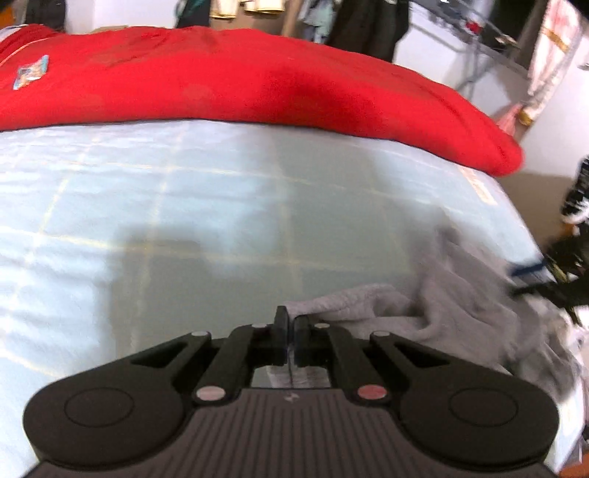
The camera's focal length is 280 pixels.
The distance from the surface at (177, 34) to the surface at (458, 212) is 75.4 cm.
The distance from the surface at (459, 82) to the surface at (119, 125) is 291.9 cm.
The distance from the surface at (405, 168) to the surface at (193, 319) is 46.0 cm.
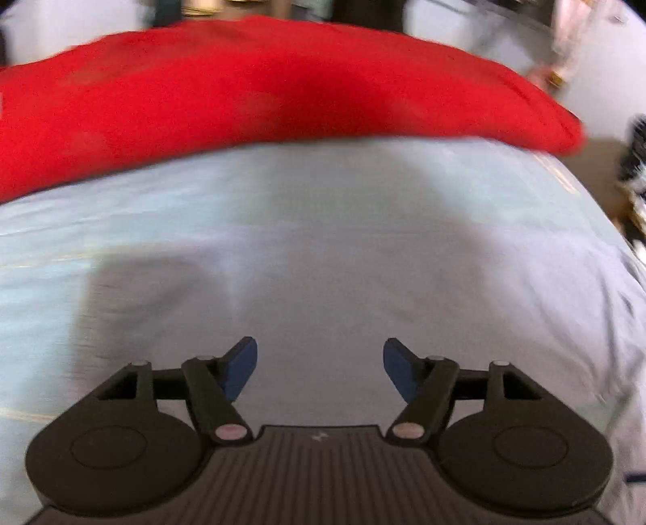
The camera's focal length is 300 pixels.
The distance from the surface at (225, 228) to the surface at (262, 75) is 20.0 cm.
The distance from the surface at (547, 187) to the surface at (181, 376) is 59.3 cm.
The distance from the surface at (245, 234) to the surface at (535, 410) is 21.4 cm.
